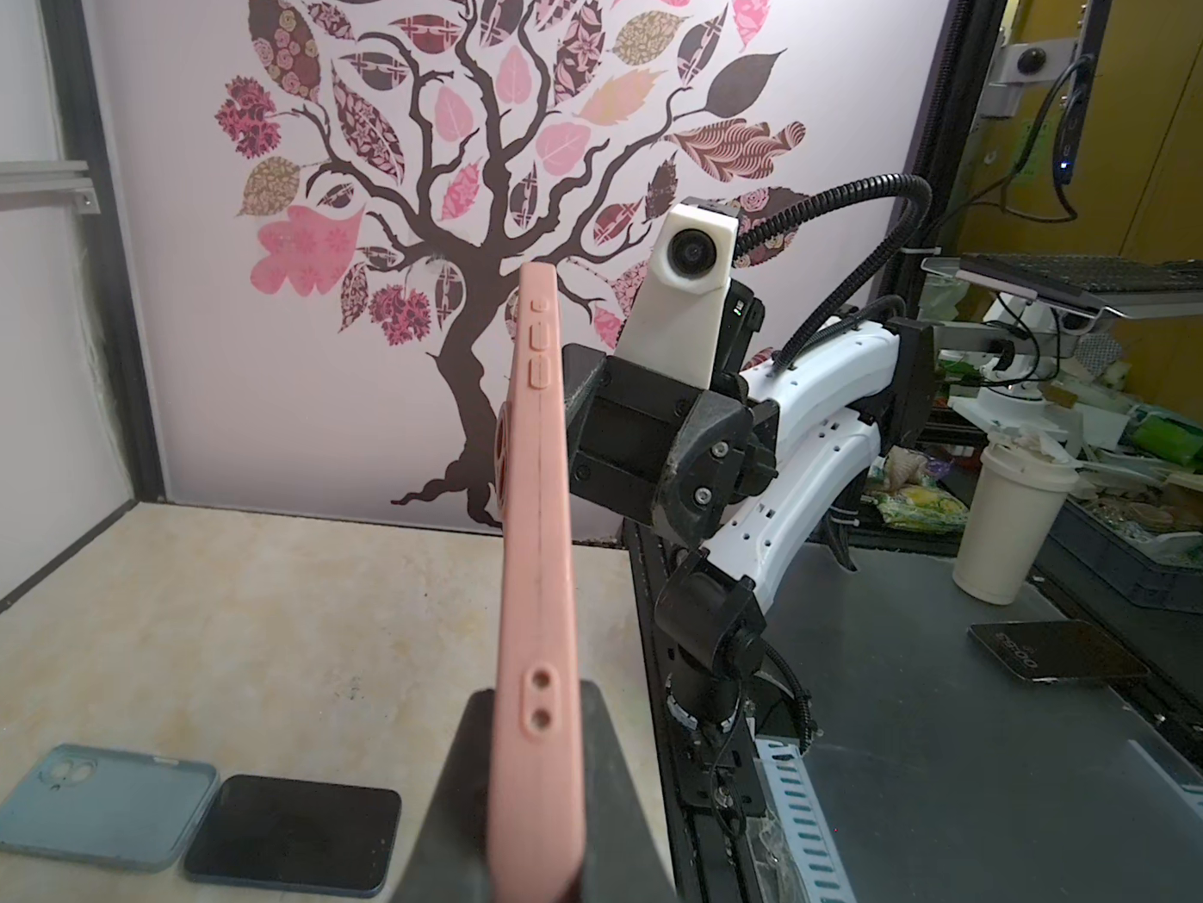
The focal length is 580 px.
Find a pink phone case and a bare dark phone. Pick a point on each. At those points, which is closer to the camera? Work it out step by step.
Pink phone case: at (536, 781), depth: about 6.4 cm
Bare dark phone: at (294, 836), depth: about 44.2 cm
Depths: 6.4 < 44.2
Closer to the camera: pink phone case
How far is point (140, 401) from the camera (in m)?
0.87
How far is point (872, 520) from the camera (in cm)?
91.0
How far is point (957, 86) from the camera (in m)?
0.68
